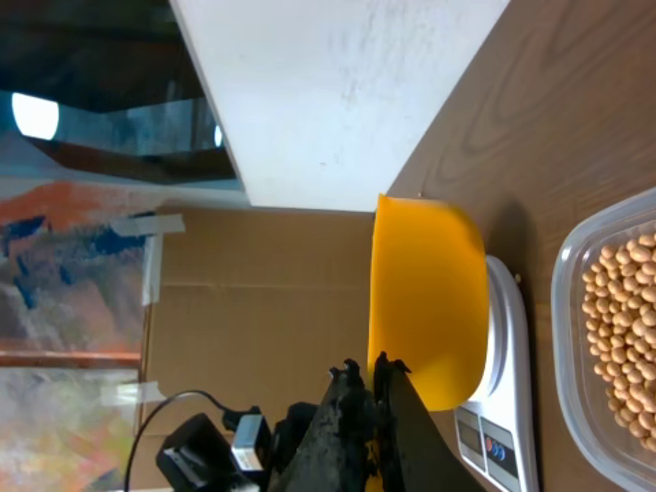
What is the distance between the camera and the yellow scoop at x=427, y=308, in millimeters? Approx. 111 mm.
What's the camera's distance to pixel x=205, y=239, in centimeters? Approx. 124.8 cm.
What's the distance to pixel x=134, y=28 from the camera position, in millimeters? Approx. 669 mm.
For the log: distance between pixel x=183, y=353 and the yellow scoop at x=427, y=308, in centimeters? Approx. 118.2 cm.
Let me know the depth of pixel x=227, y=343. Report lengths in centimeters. Approx. 119.9 cm.
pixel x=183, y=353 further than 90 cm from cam Yes.
